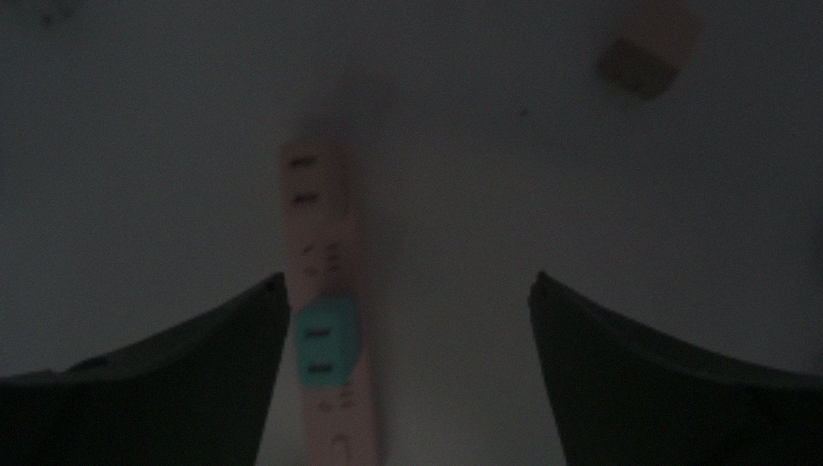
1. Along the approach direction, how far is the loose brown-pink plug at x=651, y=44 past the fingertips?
About 0.152 m.
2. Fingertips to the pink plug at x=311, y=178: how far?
About 0.088 m.
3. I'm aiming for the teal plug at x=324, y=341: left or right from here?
Left.
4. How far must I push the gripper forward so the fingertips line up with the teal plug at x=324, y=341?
About 0.008 m.
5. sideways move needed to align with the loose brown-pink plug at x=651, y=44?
Right by 0.137 m.
